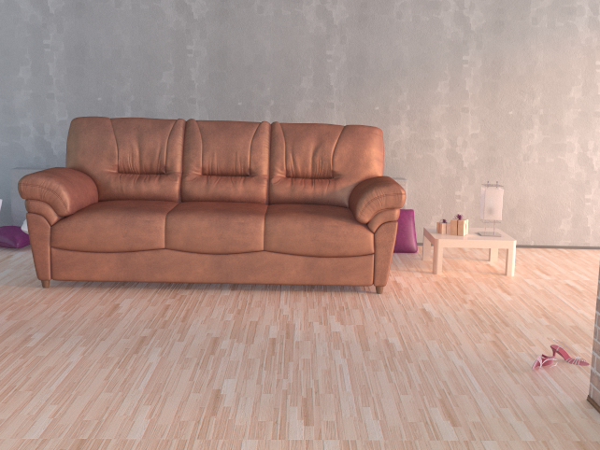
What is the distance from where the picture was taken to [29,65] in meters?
6.35

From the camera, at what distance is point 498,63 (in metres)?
6.34

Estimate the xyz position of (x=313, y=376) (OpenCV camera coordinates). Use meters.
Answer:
(0.06, 0.62, 3.38)

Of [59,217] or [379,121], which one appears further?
[379,121]

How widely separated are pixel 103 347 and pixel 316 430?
4.29 ft

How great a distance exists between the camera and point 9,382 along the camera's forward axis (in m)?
3.27

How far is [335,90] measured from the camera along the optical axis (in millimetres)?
6375

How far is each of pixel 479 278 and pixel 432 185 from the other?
1330 mm

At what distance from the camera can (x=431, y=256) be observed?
20.0ft

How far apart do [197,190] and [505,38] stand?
273 centimetres

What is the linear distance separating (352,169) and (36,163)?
8.41 feet

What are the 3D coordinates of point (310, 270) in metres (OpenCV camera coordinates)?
(0.06, 0.26, 4.80)

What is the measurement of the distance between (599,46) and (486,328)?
10.5 feet

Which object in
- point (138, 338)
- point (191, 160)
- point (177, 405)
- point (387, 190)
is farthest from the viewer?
point (191, 160)

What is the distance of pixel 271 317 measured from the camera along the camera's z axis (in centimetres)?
428

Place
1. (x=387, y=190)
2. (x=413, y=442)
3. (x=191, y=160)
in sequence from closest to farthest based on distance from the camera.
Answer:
(x=413, y=442), (x=387, y=190), (x=191, y=160)

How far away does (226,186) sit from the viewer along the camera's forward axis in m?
5.33

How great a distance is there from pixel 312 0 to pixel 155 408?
407 centimetres

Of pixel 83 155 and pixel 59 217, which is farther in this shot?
pixel 83 155

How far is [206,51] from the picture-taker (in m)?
6.34

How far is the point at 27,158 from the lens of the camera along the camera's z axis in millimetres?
6453

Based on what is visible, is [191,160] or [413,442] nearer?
[413,442]

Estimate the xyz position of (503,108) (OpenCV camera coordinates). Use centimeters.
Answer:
(159, -91, 640)
